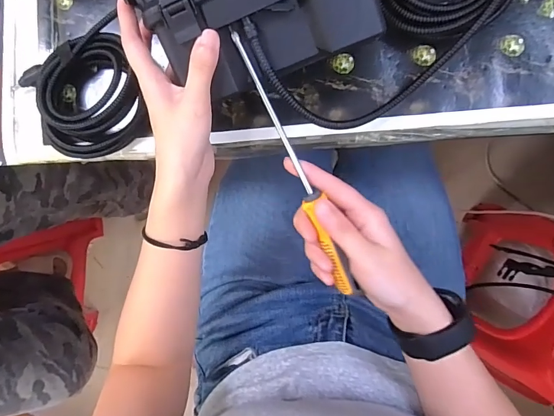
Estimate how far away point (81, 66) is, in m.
0.366
